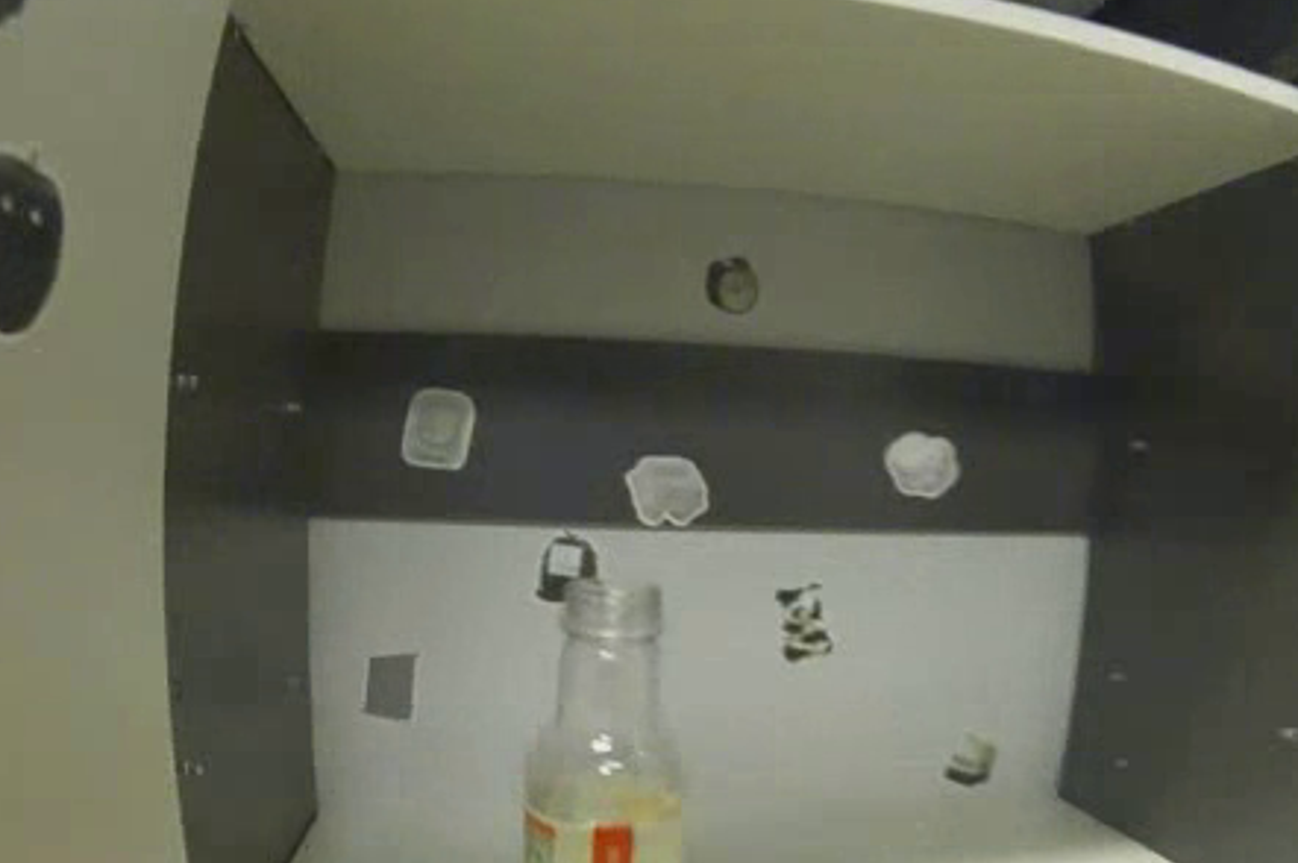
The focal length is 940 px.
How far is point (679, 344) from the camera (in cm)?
52.2
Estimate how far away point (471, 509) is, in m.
0.507
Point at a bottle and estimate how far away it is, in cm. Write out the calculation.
Position in the image: (600, 752)
Edges: (527, 799), (682, 799)
Size in the image = 682 − 527 = 155 px
Actual size ≈ 5.6 cm
Depth = focal length × actual size ÷ size in the image = 940 × 5.6 ÷ 155 = 34.0 cm
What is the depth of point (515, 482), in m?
0.510
